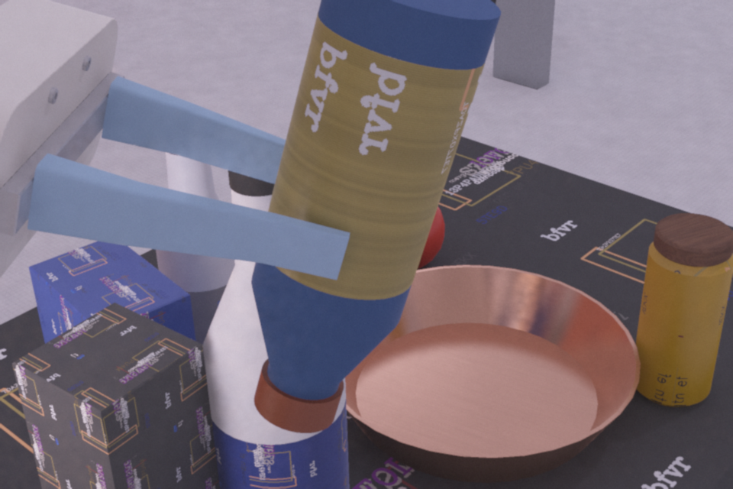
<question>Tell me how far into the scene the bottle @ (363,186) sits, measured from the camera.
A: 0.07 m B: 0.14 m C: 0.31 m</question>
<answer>C</answer>
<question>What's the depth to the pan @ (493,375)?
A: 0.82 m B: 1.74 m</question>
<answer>A</answer>
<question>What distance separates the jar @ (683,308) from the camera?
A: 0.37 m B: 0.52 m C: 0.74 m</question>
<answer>C</answer>
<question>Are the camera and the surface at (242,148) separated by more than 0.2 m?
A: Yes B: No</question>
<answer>A</answer>
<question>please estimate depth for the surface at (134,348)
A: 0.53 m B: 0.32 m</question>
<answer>A</answer>
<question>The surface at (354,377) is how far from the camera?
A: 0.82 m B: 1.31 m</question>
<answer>A</answer>
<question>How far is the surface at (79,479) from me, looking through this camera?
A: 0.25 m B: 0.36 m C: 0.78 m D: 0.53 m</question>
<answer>D</answer>
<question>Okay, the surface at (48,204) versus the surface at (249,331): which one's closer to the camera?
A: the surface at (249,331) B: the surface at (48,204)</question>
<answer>B</answer>
